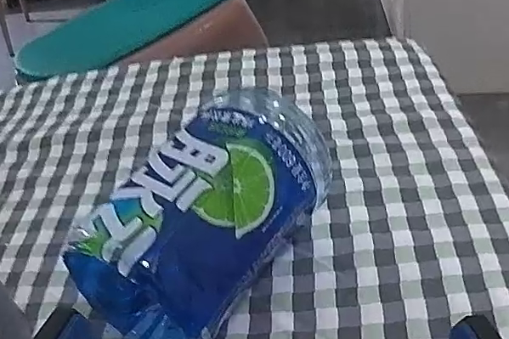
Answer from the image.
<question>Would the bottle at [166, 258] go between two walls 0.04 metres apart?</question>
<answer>no</answer>
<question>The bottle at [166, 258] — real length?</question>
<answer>0.126 metres</answer>
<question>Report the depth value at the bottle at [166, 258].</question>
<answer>0.174 metres</answer>
